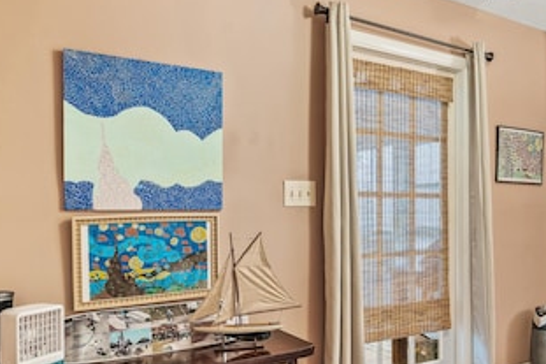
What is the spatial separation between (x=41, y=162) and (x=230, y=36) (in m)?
1.00

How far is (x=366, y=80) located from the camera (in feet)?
9.40

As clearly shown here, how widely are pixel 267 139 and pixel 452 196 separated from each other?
133cm

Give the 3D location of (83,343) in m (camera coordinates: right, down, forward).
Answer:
(-0.70, 0.62, 2.06)

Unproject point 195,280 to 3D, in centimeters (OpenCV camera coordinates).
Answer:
(-33, 45, 235)

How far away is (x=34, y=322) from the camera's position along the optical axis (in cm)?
187

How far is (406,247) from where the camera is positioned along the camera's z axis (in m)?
2.95

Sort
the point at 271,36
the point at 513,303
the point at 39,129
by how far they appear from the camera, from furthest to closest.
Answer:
the point at 513,303 → the point at 271,36 → the point at 39,129

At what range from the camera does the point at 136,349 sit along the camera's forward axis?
6.97ft

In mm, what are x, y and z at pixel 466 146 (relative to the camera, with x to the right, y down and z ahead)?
(1249, -228, 3073)

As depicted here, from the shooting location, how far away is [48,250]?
85.6 inches

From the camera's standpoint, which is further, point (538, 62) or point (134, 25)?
point (538, 62)

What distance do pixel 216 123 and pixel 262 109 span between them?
0.26 m

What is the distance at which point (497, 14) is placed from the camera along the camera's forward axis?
326 centimetres

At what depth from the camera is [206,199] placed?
7.86 ft

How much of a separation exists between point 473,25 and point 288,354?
7.98ft

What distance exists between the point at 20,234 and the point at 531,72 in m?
3.23

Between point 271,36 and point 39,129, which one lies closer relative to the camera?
point 39,129

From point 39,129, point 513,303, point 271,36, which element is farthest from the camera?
point 513,303

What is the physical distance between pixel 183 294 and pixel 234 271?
34 centimetres

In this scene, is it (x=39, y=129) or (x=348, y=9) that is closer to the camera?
(x=39, y=129)

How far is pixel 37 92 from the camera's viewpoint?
2.20 metres

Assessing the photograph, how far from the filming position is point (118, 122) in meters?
2.27
